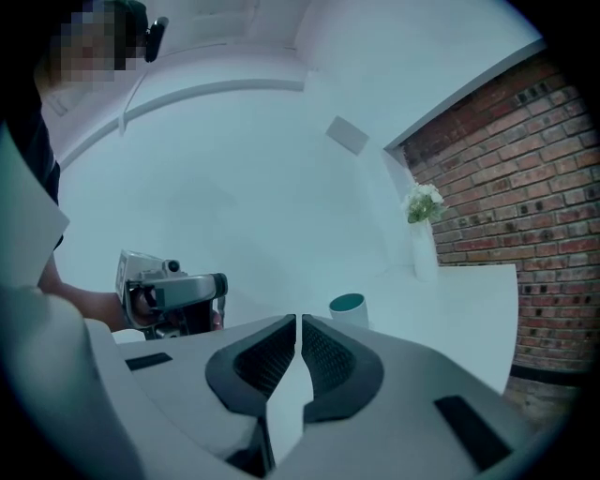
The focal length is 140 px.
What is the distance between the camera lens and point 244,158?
53.9 cm

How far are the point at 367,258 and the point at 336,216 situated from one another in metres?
0.265

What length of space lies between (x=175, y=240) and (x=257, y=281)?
347 millimetres

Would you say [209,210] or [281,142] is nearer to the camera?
[209,210]

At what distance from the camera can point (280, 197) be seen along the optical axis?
0.569 m

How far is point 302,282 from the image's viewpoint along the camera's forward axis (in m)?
0.554

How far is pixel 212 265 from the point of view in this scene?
0.459 meters

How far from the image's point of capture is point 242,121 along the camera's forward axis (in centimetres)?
55.6

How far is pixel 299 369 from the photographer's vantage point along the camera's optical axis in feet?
0.863

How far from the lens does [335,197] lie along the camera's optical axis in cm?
65.3

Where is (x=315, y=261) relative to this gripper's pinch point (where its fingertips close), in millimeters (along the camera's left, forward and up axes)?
(-67, 475, -29)

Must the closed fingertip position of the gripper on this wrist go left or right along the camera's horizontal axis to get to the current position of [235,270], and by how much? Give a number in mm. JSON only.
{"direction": "left", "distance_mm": 230}

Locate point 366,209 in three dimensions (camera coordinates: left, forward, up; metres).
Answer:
(-0.348, 0.707, 0.171)

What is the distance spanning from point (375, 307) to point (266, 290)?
0.399 m

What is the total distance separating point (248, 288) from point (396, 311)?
0.506 meters

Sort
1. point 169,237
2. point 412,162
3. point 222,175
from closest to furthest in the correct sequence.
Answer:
1. point 169,237
2. point 222,175
3. point 412,162

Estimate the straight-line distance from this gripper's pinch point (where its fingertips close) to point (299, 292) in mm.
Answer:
463

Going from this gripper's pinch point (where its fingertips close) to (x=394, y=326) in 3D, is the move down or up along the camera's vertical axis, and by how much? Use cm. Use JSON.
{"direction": "down", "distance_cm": 17.8}

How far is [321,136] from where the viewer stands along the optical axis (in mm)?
685

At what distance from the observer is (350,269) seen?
2.068 ft

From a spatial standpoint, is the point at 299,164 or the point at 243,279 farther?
the point at 299,164

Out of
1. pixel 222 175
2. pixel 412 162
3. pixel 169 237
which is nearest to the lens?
pixel 169 237

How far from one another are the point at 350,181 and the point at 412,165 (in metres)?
0.384

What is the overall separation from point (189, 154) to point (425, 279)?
1.101 meters

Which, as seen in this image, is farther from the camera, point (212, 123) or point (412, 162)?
point (412, 162)

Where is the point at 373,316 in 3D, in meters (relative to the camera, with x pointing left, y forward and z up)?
(-0.229, 0.388, -0.237)

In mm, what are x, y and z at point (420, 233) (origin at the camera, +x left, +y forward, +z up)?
(-434, 424, 28)
